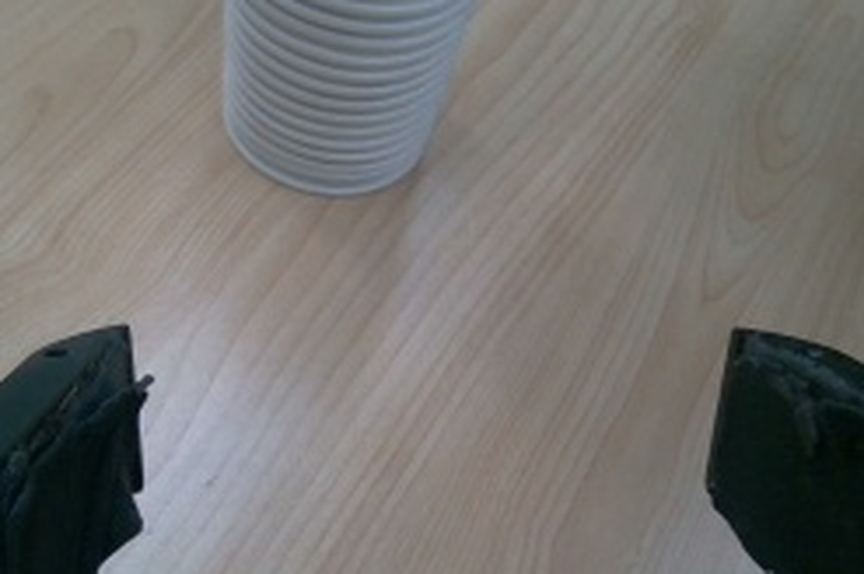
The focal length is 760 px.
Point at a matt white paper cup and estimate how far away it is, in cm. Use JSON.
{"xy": [348, 8], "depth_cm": 19.2}
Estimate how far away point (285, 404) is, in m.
0.213
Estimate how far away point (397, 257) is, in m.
0.244
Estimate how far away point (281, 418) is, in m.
0.211
